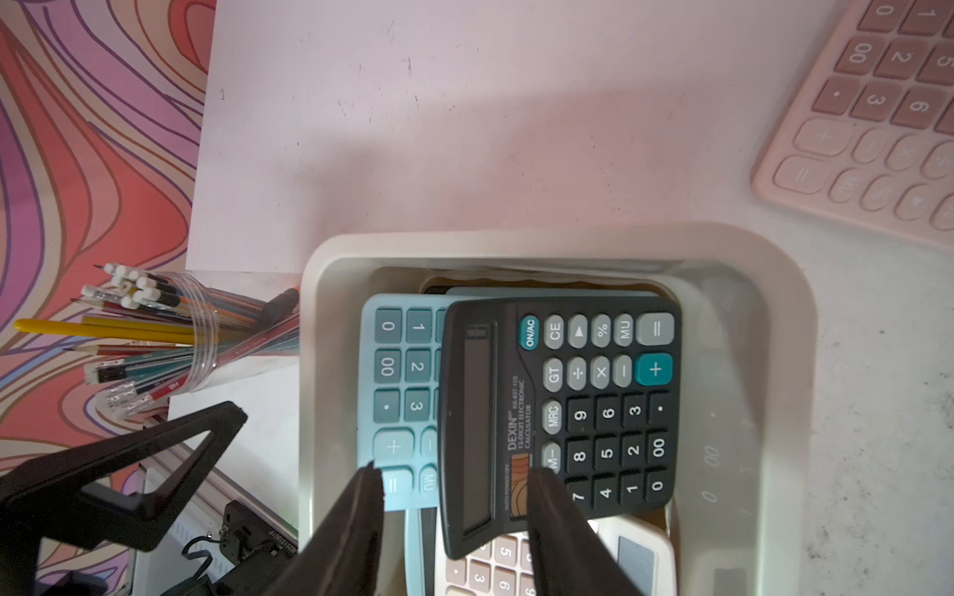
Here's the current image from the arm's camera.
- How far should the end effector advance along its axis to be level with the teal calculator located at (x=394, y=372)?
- 7.6 cm or so.
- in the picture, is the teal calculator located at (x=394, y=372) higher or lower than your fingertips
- The teal calculator located at (x=394, y=372) is higher in the picture.
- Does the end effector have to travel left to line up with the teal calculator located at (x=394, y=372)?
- yes
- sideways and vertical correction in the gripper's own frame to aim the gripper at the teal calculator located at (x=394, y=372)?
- Shift 3.6 cm left and 2.2 cm down.
